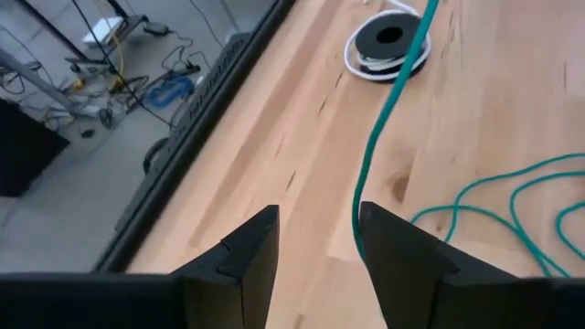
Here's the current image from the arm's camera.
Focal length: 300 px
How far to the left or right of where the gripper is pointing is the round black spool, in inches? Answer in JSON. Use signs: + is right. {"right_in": 3.2}
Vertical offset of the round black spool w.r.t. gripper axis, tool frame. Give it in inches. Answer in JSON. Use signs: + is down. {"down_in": -3.0}
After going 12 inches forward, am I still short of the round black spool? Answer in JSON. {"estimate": false}
